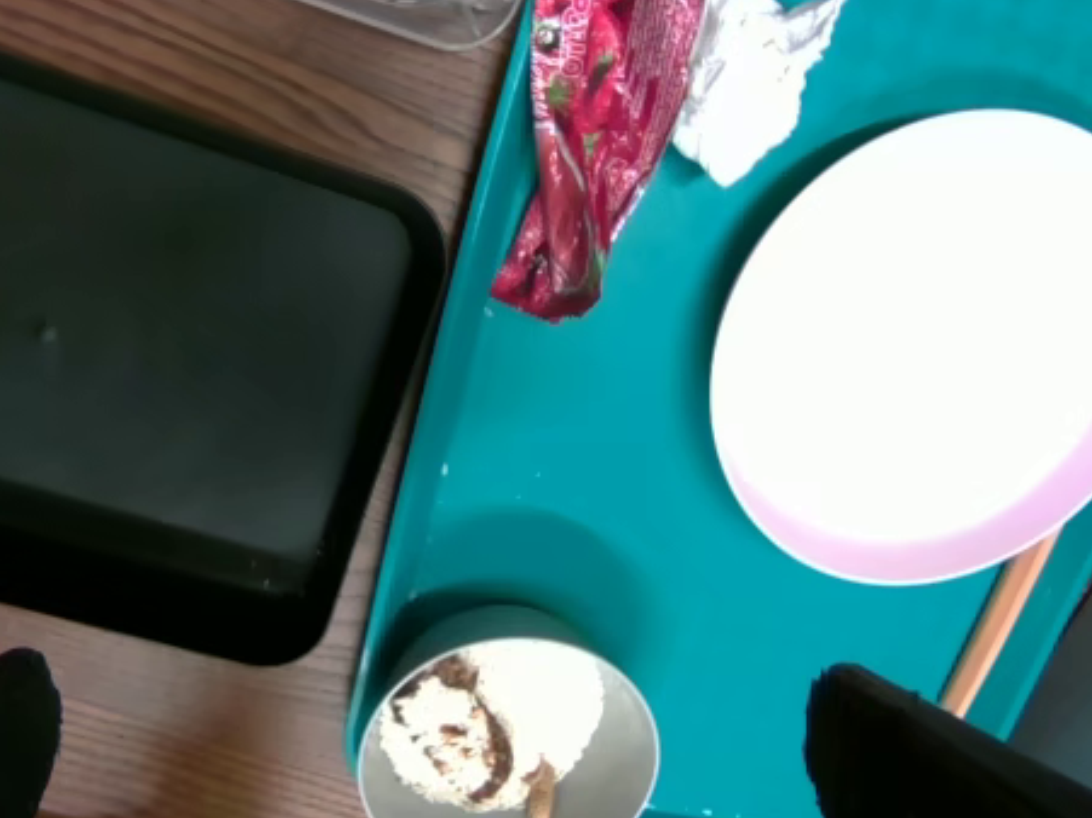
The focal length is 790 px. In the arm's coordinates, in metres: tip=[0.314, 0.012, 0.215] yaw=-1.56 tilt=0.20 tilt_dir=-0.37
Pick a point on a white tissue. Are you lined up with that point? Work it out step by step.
White tissue: at (759, 49)
Going straight down, the gripper lands at: (391, 354)
Error right in the picture ≈ 0.116 m
Error up in the picture ≈ 0.106 m
Picture right, in the arm's axes = (cos(yaw), sin(yaw)) = (cos(-1.56), sin(-1.56)) = (0.011, -1.000)
Picture up, in the arm's axes = (-sin(yaw), cos(yaw)) = (1.000, 0.011)
Move = error right * picture right + error up * picture up = 0.116 * (0.011, -1.000) + 0.106 * (1.000, 0.011) = (0.107, -0.115) m
New position = tip + move = (0.314, 0.012) + (0.107, -0.115) = (0.421, -0.103) m
Distance to move = sqrt(0.107^2 + (-0.115)^2) = 0.157 m
Lined up (within 0.02 m)? 0.157 >= 0.02, so no
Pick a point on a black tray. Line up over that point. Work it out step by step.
Black tray: at (49, 315)
Going straight down, the gripper lands at: (391, 354)
Error right in the picture ≈ -0.129 m
Error up in the picture ≈ 0.015 m
Picture right, in the arm's axes = (cos(yaw), sin(yaw)) = (cos(-1.56), sin(-1.56)) = (0.011, -1.000)
Picture up, in the arm's axes = (-sin(yaw), cos(yaw)) = (1.000, 0.011)
Move = error right * picture right + error up * picture up = -0.129 * (0.011, -1.000) + 0.015 * (1.000, 0.011) = (0.014, 0.129) m
New position = tip + move = (0.314, 0.012) + (0.014, 0.129) = (0.328, 0.141) m
Distance to move = sqrt(0.014^2 + 0.129^2) = 0.130 m
Already lined up (within 0.02 m)? 0.130 >= 0.02, so no
